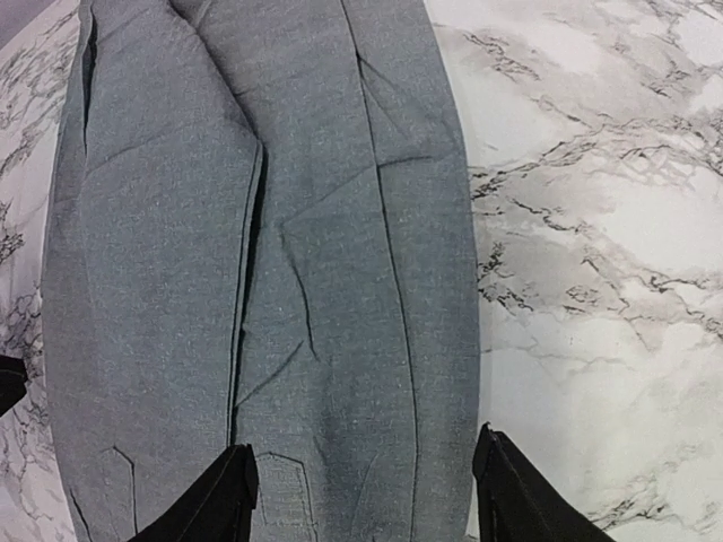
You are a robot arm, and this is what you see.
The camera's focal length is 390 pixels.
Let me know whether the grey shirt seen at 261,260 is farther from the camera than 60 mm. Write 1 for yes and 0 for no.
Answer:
1
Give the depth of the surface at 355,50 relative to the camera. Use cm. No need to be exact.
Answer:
~17 cm.
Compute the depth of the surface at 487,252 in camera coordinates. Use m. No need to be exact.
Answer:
~0.15 m.
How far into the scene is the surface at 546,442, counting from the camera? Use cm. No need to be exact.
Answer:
~13 cm.
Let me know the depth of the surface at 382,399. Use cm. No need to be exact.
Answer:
~14 cm.
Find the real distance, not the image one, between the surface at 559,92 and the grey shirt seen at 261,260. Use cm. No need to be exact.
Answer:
~15 cm.
